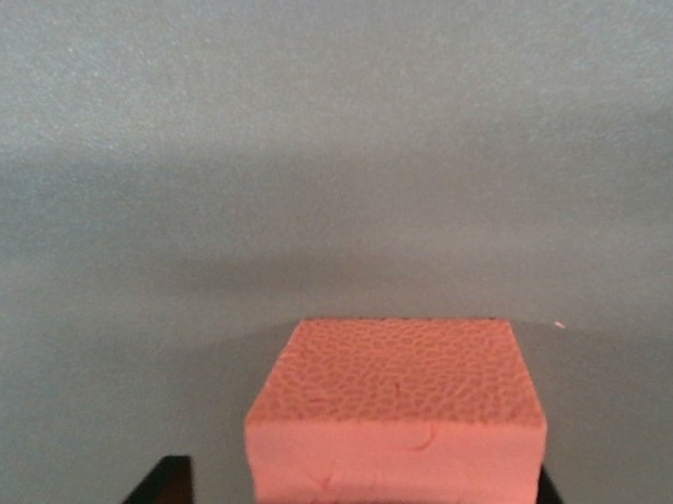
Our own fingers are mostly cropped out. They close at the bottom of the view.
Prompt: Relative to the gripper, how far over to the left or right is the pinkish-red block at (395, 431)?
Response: Should be 1.2 centimetres to the right.

